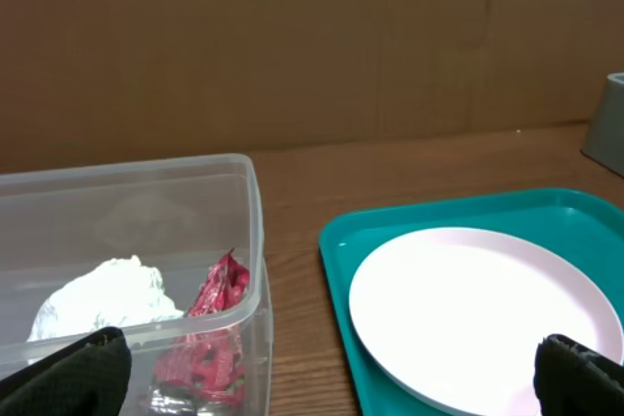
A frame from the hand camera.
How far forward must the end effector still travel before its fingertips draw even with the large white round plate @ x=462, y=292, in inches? 8.0
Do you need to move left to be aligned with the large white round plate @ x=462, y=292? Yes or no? No.
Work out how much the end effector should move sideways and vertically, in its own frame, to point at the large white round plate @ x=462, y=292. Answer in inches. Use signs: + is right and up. 4.0, -5.6
